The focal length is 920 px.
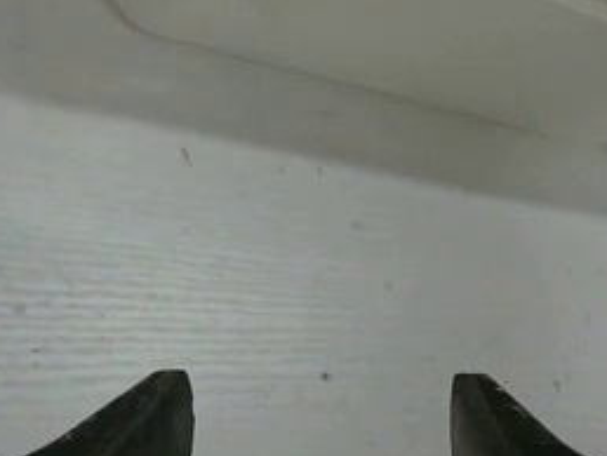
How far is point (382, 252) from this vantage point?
0.285 metres

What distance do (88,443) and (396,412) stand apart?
0.172m

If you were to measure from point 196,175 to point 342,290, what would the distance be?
5.4cm

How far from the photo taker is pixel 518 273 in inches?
12.30

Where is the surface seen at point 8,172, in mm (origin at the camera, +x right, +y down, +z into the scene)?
(-72, -13, 233)

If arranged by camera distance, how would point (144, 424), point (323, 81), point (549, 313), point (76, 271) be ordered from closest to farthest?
point (144, 424), point (76, 271), point (323, 81), point (549, 313)

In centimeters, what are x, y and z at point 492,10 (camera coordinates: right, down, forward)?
(5.0, -5.7, 24.3)

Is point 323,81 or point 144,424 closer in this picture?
point 144,424

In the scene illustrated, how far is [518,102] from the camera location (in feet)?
1.000

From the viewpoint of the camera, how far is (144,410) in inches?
4.85

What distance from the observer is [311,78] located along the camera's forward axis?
0.950 ft

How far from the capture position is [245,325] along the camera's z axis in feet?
0.832

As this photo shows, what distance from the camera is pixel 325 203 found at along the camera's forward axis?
27.9 centimetres

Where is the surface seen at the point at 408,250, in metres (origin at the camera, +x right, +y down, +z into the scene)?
(0.033, 0.007, 0.290)

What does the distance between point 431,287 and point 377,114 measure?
0.059 meters

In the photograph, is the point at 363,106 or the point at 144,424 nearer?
the point at 144,424

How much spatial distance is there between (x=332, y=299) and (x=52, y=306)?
8.1 centimetres

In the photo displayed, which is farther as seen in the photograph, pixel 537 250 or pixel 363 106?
pixel 537 250

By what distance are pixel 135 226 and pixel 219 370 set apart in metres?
0.044

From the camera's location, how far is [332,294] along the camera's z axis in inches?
10.67

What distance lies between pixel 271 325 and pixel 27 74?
0.092 metres

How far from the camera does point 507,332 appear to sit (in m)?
0.301

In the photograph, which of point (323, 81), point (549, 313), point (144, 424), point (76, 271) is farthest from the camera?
point (549, 313)
